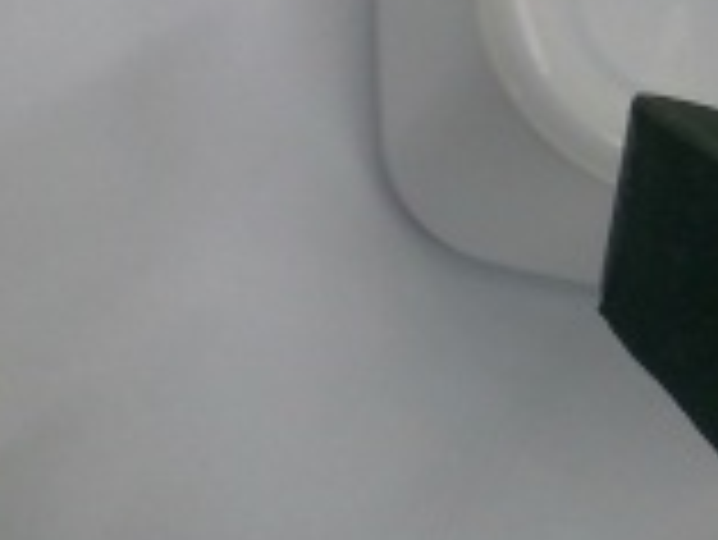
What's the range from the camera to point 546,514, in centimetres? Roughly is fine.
20 centimetres.
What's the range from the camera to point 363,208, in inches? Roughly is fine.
8 inches.
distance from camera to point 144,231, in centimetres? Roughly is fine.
19 centimetres.
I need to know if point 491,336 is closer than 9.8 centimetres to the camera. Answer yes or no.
No.
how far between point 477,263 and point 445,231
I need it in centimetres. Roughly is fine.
1 centimetre.
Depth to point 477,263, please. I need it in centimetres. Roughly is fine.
22 centimetres.
